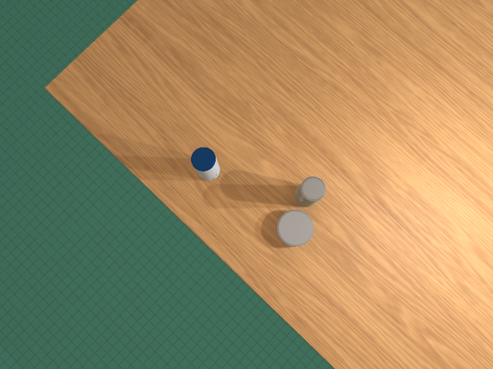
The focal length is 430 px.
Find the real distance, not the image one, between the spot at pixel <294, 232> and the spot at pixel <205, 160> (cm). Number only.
26.6
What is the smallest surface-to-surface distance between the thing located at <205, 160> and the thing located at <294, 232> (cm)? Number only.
17.9
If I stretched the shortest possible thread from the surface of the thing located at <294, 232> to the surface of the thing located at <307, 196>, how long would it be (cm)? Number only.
1.3
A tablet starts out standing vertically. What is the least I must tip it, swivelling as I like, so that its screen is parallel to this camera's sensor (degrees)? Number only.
81
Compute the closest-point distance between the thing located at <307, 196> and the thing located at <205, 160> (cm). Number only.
18.7
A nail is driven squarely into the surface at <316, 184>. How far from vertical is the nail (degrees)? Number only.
1
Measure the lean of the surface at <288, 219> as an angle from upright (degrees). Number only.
90
